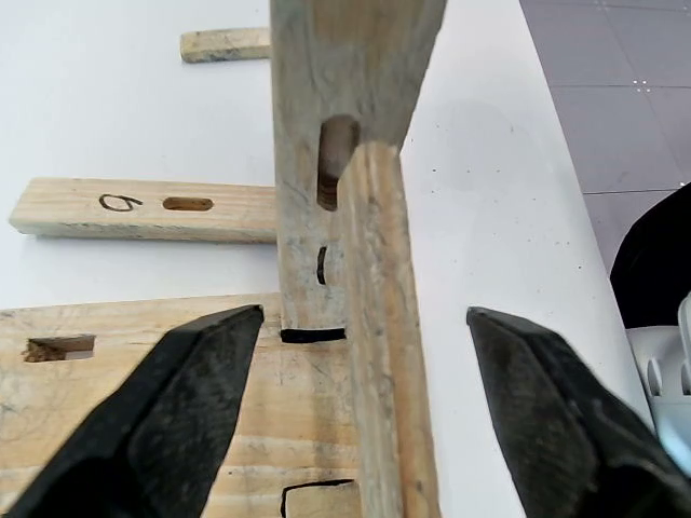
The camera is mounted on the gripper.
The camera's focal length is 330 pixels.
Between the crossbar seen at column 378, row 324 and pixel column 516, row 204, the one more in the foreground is the crossbar seen at column 378, row 324.
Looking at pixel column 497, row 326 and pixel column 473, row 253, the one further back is pixel column 473, row 253.
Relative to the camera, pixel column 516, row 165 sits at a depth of 27 centimeters.
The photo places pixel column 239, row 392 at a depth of 8 centimeters.
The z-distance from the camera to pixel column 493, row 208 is 26 centimeters.
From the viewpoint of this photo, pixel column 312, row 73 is 8 centimeters away.
